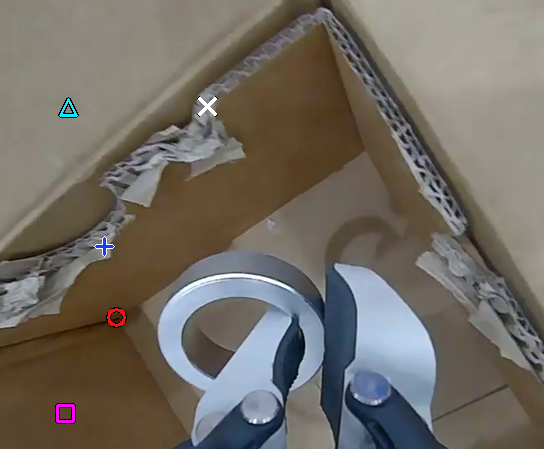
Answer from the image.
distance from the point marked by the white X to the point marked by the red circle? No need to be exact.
22 cm.
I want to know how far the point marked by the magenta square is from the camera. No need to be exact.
24 cm.
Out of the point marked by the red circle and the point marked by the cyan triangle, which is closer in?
The point marked by the cyan triangle.
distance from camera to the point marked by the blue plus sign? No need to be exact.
18 cm.
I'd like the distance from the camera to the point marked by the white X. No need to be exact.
14 cm.
